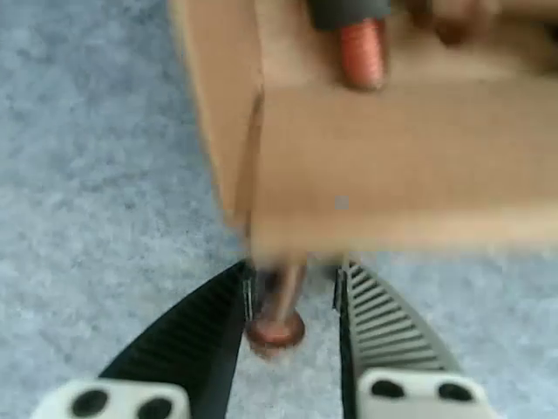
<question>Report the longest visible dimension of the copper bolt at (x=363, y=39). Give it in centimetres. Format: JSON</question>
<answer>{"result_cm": 1.4}</answer>
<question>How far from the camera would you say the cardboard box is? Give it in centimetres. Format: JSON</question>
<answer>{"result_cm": 6.3}</answer>
